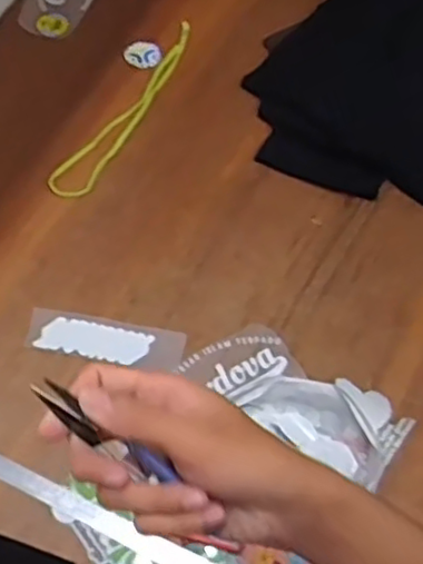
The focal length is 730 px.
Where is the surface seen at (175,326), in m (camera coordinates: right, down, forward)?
(-0.047, 0.058, 0.938)

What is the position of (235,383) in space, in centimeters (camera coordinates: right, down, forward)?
(3.0, 12.7, 90.6)

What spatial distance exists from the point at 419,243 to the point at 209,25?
0.511 meters

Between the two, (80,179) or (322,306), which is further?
(80,179)

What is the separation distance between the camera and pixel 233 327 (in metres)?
0.932

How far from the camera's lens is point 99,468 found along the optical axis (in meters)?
0.349

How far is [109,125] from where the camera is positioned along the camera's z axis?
1.108m

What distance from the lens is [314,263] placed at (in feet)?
3.216

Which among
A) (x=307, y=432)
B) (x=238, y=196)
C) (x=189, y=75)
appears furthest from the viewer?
(x=189, y=75)

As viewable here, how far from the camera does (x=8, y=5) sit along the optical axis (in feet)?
4.064

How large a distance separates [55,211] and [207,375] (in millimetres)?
326

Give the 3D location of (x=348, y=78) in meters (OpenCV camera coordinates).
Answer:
(0.196, -0.289, 1.102)

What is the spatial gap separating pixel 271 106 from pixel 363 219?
0.265 m

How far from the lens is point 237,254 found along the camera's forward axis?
973 mm

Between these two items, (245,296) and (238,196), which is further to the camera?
(238,196)

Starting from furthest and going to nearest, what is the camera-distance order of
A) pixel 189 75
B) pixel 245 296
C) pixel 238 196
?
pixel 189 75 > pixel 238 196 > pixel 245 296

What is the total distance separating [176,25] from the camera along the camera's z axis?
4.061ft

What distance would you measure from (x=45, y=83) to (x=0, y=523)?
2.238 feet

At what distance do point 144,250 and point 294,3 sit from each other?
522 mm

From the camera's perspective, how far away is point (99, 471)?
348 millimetres

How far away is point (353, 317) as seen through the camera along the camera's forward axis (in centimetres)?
95.0

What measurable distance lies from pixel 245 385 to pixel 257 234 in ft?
0.720
